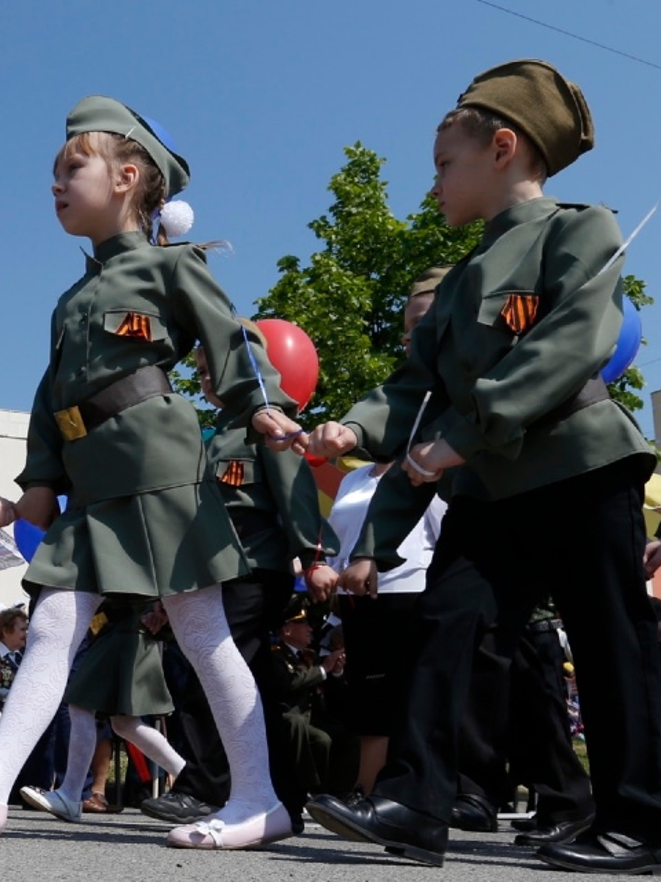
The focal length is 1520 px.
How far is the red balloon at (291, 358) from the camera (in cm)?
653.5
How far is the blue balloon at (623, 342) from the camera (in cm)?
658.0
